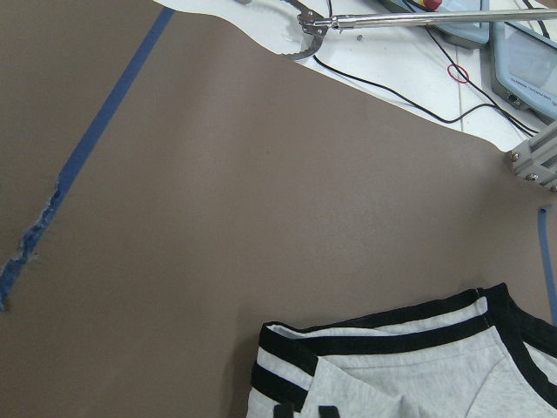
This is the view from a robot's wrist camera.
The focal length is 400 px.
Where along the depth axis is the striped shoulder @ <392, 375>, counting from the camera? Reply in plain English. Maybe 269 millimeters.
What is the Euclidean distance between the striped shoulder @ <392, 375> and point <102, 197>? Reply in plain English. About 223 millimeters, straight-line.
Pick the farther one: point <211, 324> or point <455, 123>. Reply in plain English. Looks like point <455, 123>.
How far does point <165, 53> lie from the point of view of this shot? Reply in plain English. Roughly 337 millimeters.
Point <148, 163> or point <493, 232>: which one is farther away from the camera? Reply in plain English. Point <493, 232> is the farther one.
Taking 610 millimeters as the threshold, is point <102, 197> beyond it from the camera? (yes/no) No
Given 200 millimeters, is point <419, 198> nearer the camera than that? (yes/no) No
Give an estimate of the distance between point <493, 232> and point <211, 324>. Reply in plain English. It's about 271 millimeters.
